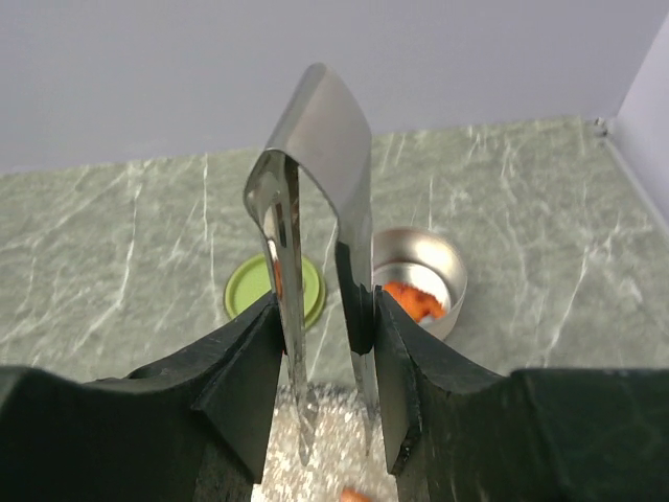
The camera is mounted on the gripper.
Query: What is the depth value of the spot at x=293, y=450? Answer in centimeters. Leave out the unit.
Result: 35.8
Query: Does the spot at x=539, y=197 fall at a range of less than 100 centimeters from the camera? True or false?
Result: True.
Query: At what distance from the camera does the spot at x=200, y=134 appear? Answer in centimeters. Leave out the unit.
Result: 61.5
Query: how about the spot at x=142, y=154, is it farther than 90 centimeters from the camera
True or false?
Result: False.
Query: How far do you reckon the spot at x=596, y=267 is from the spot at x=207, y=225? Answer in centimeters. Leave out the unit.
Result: 47.0
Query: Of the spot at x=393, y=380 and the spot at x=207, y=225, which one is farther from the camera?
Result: spot at x=207, y=225
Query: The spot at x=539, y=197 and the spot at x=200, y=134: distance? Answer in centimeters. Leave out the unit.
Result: 48.6
